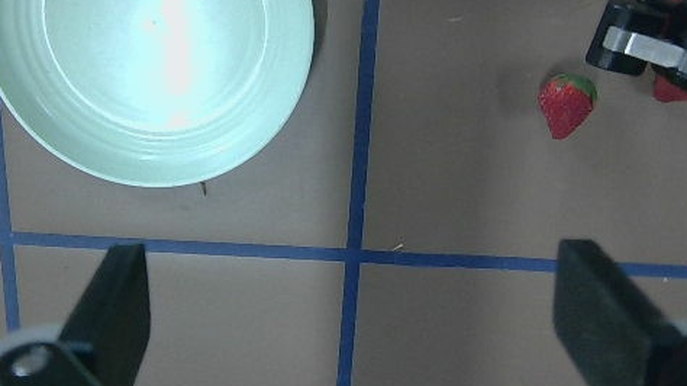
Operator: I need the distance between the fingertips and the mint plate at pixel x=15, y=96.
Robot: roughly 0.316 m
